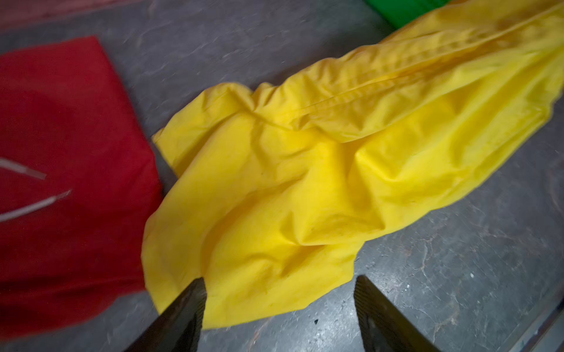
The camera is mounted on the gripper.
- Is it a move to the right to line the TCP up with the red cloth near (x=71, y=132)?
a. Yes b. No
- b.
- Looking through the gripper camera, what's the vertical distance between the gripper's aim line and the red cloth near (x=71, y=132)?
a. 24 mm down b. 24 mm up
- b.
- How deep is the red cloth near (x=71, y=132) relative to the fingertips, in the gripper's pointing direction?
a. 90 mm b. 173 mm c. 333 mm
- b.
